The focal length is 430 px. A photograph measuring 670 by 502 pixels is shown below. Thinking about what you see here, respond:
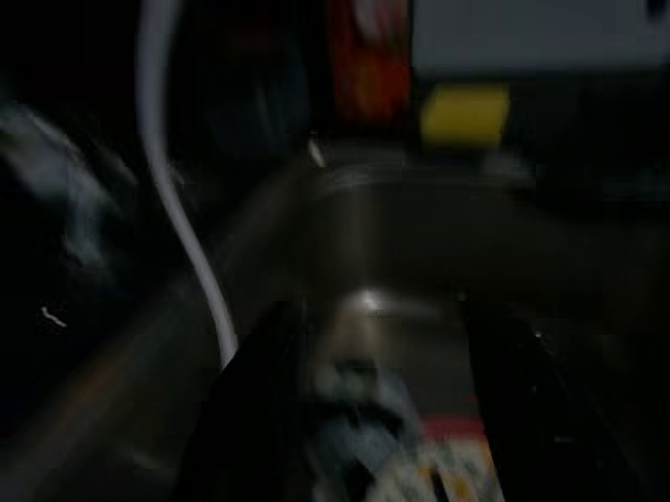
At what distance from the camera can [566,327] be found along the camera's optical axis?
458 mm

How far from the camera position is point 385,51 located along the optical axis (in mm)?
457

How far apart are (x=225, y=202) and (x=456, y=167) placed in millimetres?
218

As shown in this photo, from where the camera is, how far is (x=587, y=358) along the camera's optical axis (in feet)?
1.417

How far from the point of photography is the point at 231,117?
42.6 centimetres

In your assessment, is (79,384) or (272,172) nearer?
(79,384)

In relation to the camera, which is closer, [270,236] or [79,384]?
[79,384]

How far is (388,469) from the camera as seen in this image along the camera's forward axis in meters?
0.342

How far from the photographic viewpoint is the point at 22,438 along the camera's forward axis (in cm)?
21.1

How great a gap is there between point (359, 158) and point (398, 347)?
216mm

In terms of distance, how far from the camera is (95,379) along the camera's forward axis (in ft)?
0.789

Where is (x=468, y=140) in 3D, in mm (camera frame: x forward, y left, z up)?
(412, -123, 104)

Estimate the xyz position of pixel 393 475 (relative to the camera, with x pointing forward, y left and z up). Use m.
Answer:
(0.339, -0.041, -0.182)

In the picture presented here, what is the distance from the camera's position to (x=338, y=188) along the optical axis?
1.472 feet

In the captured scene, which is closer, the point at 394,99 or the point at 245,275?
the point at 245,275

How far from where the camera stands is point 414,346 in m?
0.485

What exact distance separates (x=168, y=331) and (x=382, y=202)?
0.260 metres

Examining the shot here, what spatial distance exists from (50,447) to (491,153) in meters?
0.399

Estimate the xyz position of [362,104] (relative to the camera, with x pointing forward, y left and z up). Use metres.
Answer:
(0.490, -0.025, 0.166)

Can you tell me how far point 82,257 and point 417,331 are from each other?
1.150ft

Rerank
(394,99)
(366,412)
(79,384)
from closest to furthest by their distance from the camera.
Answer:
(79,384), (366,412), (394,99)

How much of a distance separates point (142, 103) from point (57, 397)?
172 mm

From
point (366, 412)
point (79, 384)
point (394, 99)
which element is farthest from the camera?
point (394, 99)
